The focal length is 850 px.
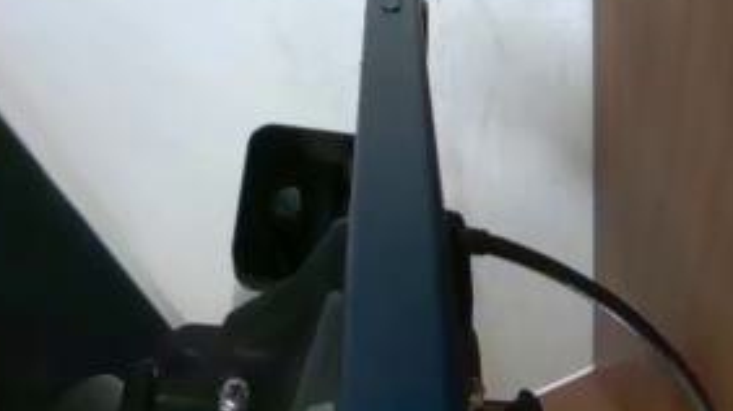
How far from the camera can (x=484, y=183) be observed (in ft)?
2.25

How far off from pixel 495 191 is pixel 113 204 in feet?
0.99

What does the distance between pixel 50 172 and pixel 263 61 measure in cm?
15.3

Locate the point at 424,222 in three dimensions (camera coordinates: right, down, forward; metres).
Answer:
(0.007, 0.002, 0.093)

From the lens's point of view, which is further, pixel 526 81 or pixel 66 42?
pixel 526 81

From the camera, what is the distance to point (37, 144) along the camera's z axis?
1.717ft

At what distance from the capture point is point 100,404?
265 millimetres

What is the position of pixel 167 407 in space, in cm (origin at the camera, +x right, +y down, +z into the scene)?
(-4.4, 4.4, 19.3)

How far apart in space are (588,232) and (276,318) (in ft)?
2.18

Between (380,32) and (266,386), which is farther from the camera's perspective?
(266,386)

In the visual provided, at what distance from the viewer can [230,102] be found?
0.54 m

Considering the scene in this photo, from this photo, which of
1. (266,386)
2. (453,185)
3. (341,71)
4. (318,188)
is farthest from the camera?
(453,185)

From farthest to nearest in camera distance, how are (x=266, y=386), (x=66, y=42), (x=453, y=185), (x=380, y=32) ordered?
(x=453, y=185) > (x=66, y=42) > (x=266, y=386) > (x=380, y=32)

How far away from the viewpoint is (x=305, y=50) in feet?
1.73

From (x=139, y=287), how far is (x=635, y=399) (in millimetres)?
526

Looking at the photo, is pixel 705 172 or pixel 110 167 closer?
pixel 705 172

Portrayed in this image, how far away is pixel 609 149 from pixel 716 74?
0.723 ft

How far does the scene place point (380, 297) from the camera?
0.276ft

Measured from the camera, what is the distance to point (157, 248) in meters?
0.63

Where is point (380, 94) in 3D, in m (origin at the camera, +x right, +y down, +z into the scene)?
(0.002, -0.015, 0.115)

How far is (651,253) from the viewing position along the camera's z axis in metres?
0.66

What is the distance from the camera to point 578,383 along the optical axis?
102.6 cm

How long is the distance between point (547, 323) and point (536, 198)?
9.07 inches
